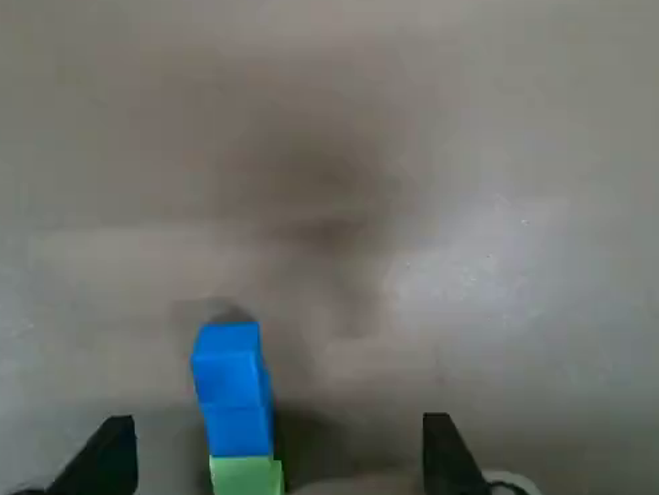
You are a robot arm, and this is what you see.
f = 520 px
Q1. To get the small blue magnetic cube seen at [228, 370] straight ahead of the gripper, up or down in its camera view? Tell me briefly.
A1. It's up.

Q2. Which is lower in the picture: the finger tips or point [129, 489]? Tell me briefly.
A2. Point [129, 489] is lower in the picture.

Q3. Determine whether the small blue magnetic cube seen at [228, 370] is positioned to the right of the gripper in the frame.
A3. no

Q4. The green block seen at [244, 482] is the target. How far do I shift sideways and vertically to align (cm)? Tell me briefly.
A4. The offset is 1.3 cm to the left and 2.4 cm down.

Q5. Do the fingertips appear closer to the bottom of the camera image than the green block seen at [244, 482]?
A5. No.

